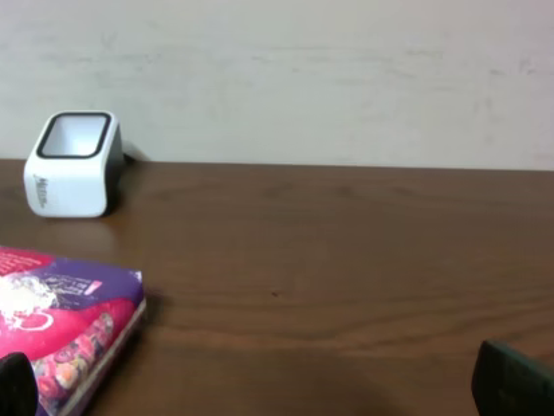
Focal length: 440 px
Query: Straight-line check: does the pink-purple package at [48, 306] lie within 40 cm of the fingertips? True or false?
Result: true
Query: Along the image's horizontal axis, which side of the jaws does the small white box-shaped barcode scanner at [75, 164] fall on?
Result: left
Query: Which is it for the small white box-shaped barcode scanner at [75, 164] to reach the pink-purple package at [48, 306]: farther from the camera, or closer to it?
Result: closer
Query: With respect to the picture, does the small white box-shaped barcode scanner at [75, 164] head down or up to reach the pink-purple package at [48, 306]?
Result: down
